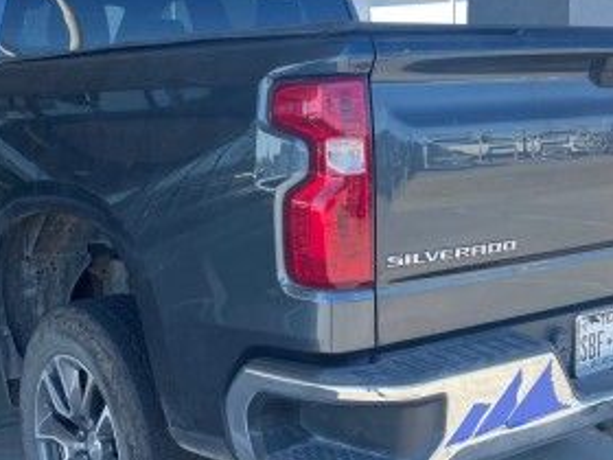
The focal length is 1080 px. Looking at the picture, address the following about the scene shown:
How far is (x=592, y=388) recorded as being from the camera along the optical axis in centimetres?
307

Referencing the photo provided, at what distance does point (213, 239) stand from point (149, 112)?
0.46 meters

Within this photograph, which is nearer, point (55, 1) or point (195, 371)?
point (195, 371)

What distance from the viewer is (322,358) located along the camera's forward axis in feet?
8.61

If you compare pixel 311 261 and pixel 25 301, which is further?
pixel 25 301

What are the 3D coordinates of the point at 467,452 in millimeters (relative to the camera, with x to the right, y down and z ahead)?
(403, 555, 2709)

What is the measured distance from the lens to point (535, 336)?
298cm

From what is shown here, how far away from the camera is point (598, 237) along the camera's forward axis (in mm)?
3153

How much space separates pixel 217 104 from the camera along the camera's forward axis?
2775mm

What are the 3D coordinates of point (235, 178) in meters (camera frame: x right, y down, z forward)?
(-0.18, -0.13, 2.72)

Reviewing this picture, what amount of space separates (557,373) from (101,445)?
143cm

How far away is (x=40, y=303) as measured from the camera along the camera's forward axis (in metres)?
4.04

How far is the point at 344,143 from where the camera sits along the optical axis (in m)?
2.59

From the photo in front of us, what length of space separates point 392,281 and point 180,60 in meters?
0.85

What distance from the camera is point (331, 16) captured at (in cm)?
500

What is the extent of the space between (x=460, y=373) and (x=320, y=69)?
82 cm

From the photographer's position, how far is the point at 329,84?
101 inches

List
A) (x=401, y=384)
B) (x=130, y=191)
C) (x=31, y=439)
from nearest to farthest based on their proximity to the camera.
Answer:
(x=401, y=384) < (x=130, y=191) < (x=31, y=439)

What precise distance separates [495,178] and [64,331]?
4.77ft

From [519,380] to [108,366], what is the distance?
1226mm

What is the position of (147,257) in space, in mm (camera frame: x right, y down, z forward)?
(-442, 75, 3020)

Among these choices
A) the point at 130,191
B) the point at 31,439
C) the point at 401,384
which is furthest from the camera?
the point at 31,439
